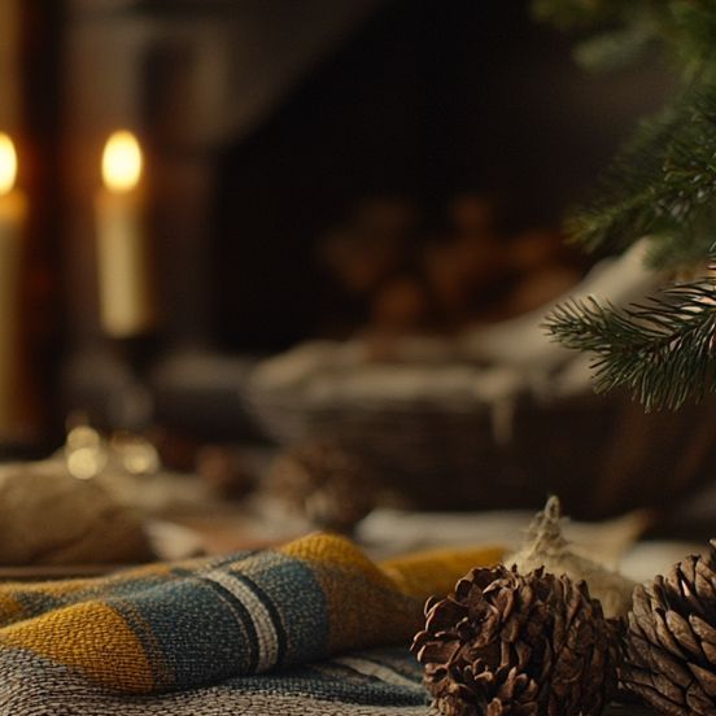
**Question:** Given the cluster of pine cones at pixel (x=655, y=653) and the wicker basket, return the one farther from the camera. Answer in a sentence.
**Answer:** In this photo, of the cluster of pine cones at pixel (x=655, y=653) and the wicker basket, the more distant one is the wicker basket.

**Question:** depth from camera for the candlestick holder at pixel (x=135, y=380)
No need to be exact. Answer in a sentence.
**Answer:** The candlestick holder at pixel (x=135, y=380) lies at roughly 1.7 m from the camera.

**Question:** What's the straight distance from the wicker basket at pixel (x=503, y=431) over to the candlestick holder at pixel (x=135, y=380)? No need to be exact. Answer in a sentence.
**Answer:** The real-world distance between the wicker basket at pixel (x=503, y=431) and the candlestick holder at pixel (x=135, y=380) is approximately 0.4 m.

